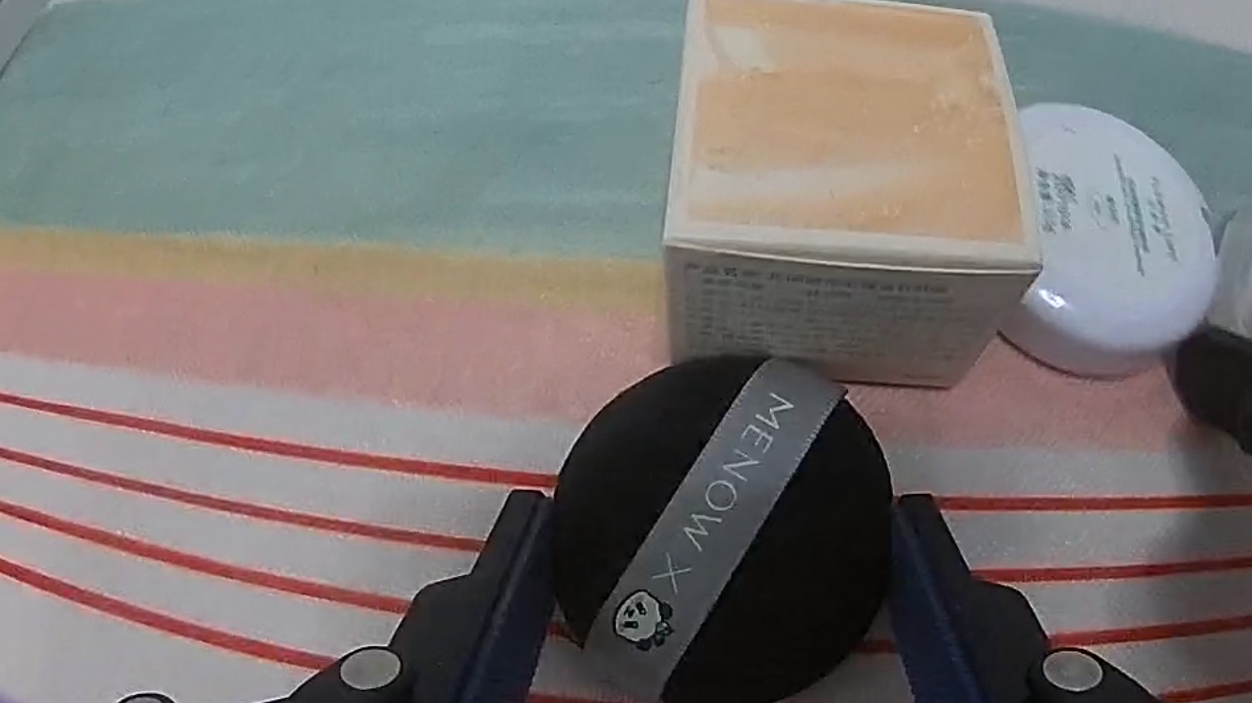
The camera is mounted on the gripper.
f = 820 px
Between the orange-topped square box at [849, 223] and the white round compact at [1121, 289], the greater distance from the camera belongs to the white round compact.
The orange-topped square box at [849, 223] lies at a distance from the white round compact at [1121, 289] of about 63 millimetres.
